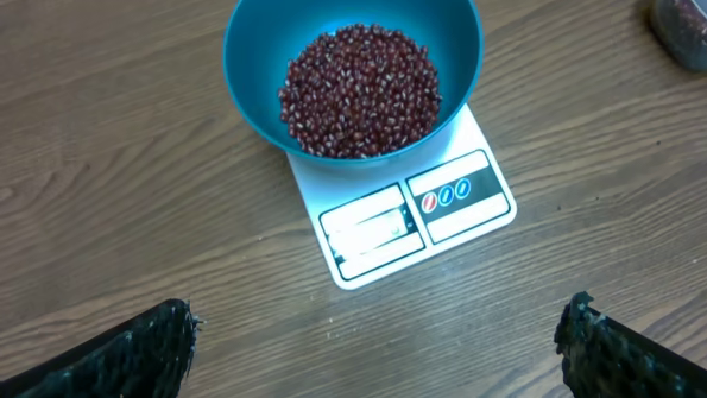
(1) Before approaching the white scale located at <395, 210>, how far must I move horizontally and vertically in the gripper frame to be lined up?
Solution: 0.4 in to the right, then 3.0 in down
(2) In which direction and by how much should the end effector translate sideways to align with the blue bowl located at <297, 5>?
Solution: 2.5 in to the left
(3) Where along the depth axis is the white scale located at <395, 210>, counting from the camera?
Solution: 11.8 in
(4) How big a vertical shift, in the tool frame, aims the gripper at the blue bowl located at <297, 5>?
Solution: 2.6 in up
